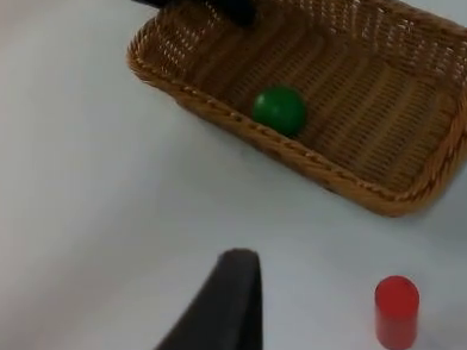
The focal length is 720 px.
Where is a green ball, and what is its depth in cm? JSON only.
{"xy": [278, 107], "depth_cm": 59.5}
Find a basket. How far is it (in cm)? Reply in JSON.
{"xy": [400, 85], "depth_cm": 65.4}
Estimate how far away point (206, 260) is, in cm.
56.4
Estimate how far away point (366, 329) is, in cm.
51.9
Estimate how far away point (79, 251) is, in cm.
57.7
